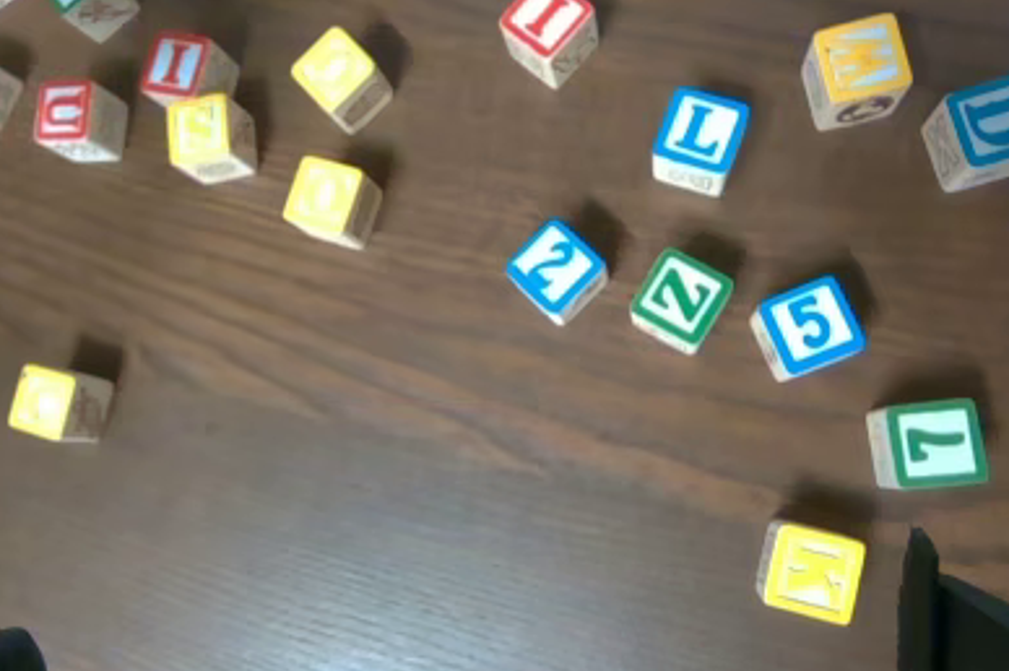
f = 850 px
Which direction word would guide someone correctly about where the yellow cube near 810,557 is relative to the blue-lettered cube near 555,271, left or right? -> Right.
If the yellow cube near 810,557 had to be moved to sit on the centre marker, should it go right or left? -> Left.
